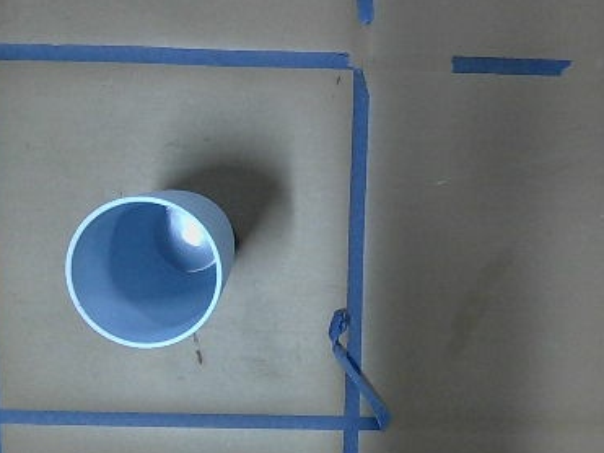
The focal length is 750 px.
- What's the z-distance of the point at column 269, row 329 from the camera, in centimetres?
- Close to 50.0 cm.
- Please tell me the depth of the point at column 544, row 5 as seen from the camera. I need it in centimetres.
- The point at column 544, row 5 sits about 44.5 cm away.
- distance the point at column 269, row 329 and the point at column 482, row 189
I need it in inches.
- About 6.5 in apart.
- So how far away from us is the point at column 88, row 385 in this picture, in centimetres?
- The point at column 88, row 385 sits about 51.7 cm away.
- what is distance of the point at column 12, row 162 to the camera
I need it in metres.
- Roughly 0.492 m.
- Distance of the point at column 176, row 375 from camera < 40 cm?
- No
